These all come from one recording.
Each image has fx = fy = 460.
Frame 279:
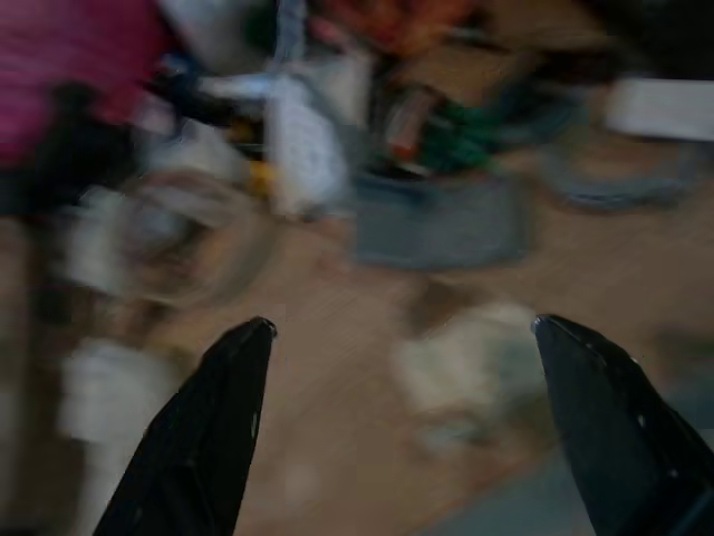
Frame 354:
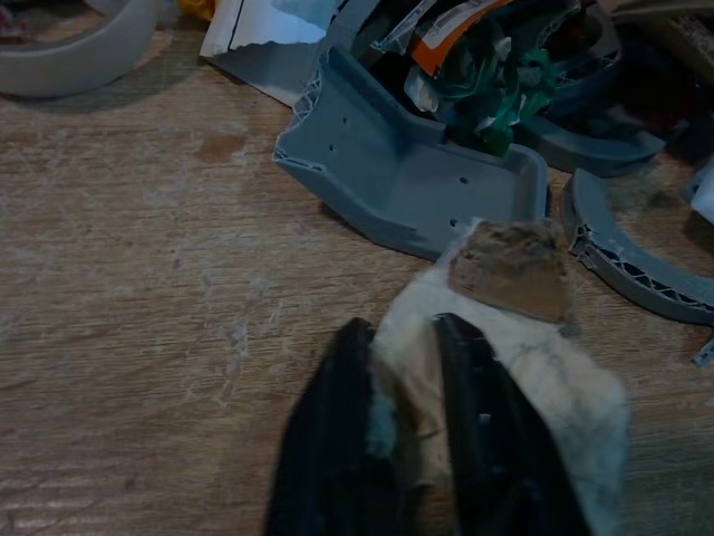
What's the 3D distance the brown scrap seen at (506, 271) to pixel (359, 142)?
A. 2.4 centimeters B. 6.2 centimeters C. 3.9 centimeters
B
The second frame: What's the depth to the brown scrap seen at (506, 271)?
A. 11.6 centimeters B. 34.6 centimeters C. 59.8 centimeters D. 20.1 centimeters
A
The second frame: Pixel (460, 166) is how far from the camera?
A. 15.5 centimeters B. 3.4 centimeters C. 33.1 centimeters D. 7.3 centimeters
A
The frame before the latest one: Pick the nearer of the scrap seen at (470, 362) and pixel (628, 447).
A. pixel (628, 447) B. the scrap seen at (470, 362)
A
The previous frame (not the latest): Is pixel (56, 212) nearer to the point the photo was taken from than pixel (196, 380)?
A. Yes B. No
B
